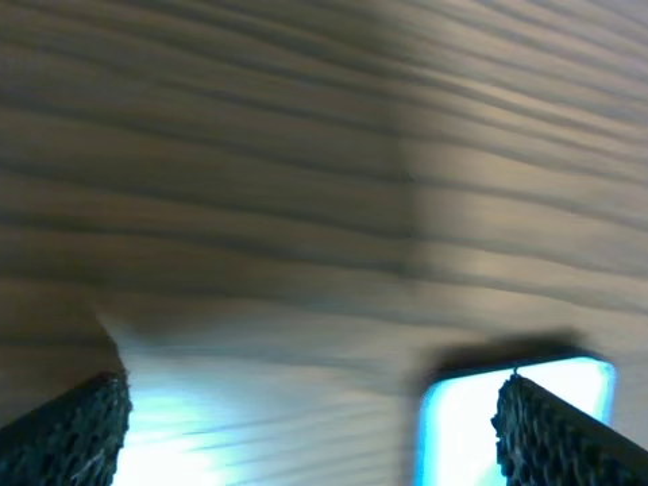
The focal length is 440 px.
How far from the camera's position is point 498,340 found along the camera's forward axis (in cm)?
14.7

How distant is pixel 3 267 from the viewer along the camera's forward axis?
8.6cm

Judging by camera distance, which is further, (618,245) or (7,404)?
(618,245)

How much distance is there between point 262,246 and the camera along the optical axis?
10.9cm

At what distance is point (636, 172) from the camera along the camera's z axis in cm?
16.5

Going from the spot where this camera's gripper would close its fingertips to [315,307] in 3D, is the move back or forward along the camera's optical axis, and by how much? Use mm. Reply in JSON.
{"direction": "forward", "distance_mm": 22}

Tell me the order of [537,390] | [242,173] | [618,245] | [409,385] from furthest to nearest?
[618,245] > [409,385] > [242,173] > [537,390]

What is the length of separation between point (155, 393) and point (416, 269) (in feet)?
0.253

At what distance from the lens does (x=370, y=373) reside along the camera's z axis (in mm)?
127

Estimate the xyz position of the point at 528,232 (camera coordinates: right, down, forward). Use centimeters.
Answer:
(6.8, -0.3, 14.6)

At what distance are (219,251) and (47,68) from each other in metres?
0.051

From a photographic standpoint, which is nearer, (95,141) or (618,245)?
(95,141)

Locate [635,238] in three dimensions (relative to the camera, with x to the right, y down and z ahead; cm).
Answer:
(12.0, -0.2, 17.0)

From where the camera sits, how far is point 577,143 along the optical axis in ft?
0.491

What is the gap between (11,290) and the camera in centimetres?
8.8

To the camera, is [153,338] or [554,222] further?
[554,222]

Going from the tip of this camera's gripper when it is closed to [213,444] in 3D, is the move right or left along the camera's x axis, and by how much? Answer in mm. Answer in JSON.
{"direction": "left", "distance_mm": 25}

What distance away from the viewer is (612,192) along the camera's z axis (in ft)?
0.528

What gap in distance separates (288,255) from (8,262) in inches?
2.37

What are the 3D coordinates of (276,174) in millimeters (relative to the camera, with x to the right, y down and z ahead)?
(-12, -17, 108)

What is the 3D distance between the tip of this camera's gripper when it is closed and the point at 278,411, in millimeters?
25

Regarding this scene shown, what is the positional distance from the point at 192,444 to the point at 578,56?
0.166m

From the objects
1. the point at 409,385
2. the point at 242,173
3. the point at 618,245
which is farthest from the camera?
the point at 618,245

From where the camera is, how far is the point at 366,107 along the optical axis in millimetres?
116

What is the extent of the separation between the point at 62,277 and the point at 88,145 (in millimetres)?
28

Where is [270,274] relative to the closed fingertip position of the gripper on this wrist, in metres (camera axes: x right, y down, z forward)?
(-0.010, -0.026, 0.015)

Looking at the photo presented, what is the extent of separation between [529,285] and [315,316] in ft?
0.260
